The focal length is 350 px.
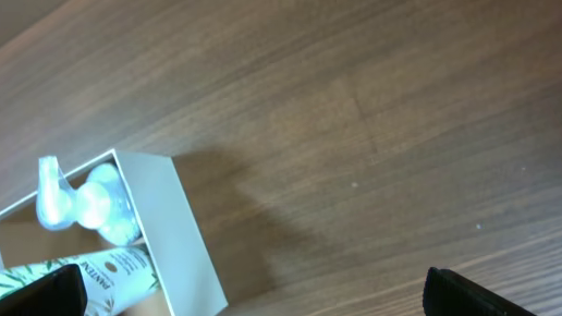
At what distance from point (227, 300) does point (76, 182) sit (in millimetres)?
204

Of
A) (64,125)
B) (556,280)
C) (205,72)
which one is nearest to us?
(556,280)

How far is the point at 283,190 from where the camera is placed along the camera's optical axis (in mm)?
387

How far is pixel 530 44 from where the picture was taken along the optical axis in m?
0.345

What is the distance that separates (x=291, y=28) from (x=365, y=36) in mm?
83

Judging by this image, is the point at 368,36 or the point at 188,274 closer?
the point at 188,274

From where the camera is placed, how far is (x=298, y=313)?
0.372m

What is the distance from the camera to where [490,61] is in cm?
35.1

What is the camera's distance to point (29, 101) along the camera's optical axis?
0.483 metres

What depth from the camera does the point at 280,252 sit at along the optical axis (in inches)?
15.04

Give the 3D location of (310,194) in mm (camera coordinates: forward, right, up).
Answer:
(380, 31, -39)

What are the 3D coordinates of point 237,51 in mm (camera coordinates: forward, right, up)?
(414, -51, 125)

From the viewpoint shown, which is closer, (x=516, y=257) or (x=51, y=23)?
(x=516, y=257)

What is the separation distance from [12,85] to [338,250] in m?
0.510

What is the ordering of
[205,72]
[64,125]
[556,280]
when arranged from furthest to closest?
[64,125]
[205,72]
[556,280]

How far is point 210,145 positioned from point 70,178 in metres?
0.150

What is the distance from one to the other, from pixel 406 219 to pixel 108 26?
0.441m

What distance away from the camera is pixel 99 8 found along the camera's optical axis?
0.467m

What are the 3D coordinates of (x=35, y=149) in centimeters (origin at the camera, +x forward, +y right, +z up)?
(47.2, -34.2, 1.1)

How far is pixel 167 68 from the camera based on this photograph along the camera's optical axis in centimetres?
43.4

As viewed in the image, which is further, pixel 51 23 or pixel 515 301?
pixel 51 23

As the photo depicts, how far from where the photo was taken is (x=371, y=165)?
36.8 centimetres

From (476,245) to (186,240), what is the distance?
286 mm
